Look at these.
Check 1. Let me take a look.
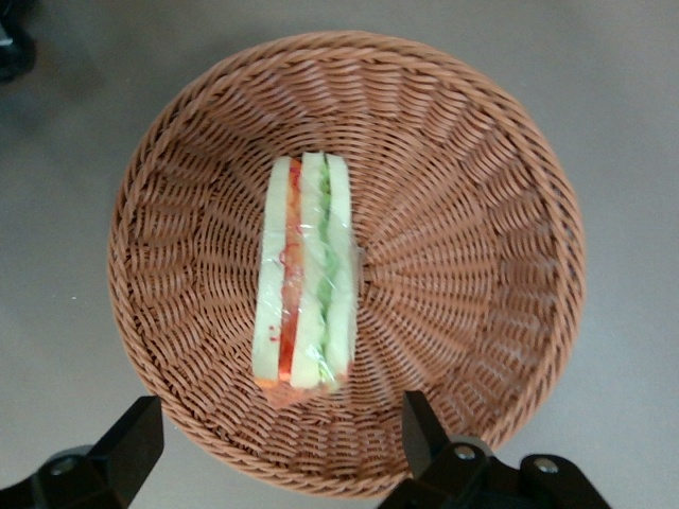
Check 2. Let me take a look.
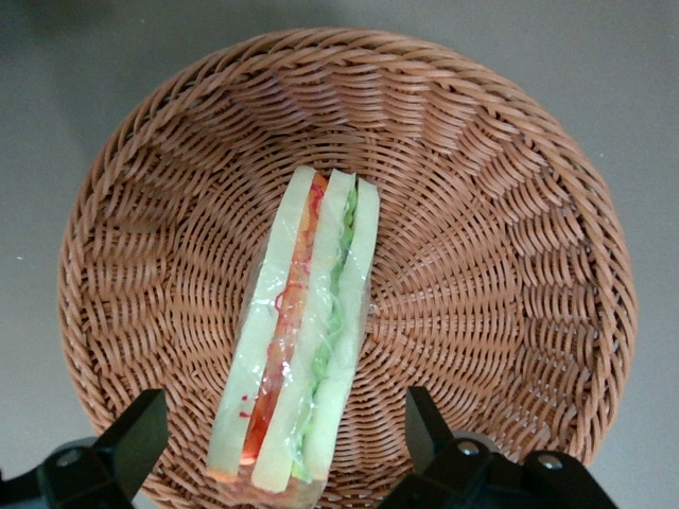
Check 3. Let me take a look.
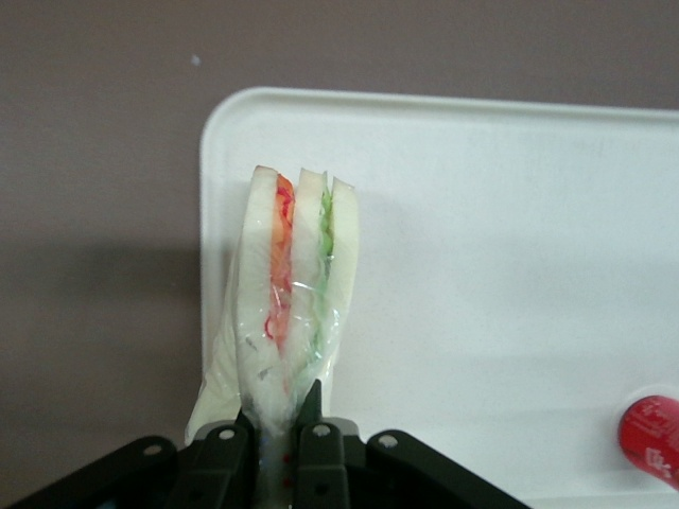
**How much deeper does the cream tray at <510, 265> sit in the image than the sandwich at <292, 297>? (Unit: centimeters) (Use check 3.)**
11.4 centimeters, approximately.

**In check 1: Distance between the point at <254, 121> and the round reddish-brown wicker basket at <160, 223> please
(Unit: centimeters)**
approx 9.2 centimeters

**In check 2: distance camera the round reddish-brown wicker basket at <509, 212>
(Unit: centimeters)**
It's about 22.4 centimeters away.

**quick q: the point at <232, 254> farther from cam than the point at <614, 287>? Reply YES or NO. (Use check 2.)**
YES

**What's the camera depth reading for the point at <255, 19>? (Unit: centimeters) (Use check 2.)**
23.8 centimeters.

